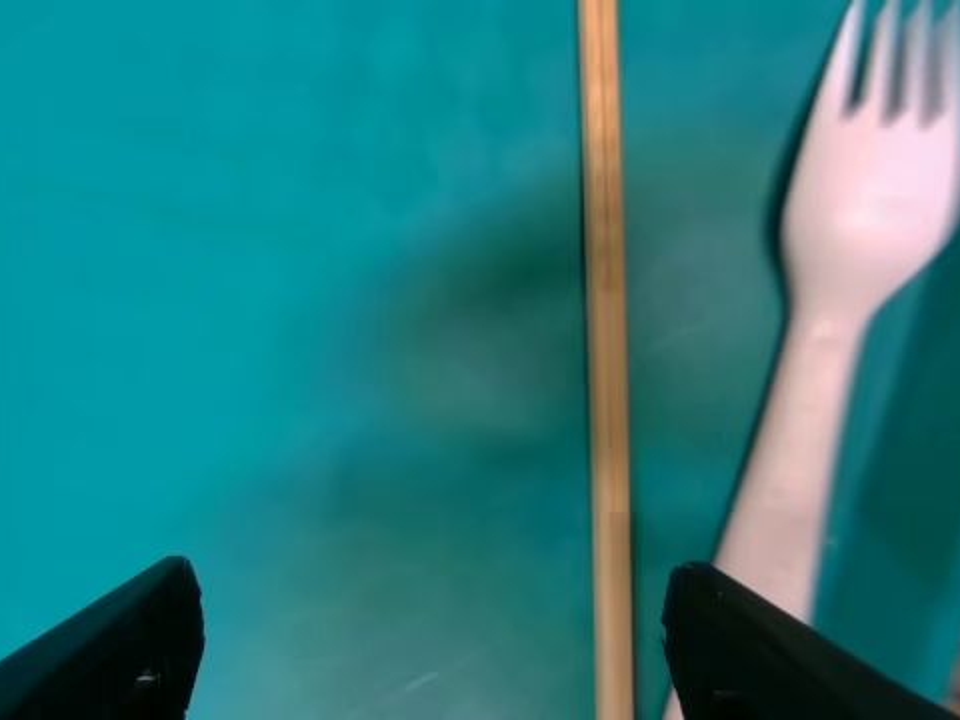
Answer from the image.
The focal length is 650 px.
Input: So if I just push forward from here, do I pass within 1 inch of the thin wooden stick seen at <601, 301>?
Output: no
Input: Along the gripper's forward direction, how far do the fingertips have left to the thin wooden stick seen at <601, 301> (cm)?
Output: 5.5 centimetres
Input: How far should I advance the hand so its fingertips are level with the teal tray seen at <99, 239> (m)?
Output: 0.085 metres
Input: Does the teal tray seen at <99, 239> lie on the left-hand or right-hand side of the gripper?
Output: left
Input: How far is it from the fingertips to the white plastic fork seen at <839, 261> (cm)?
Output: 9.3 centimetres
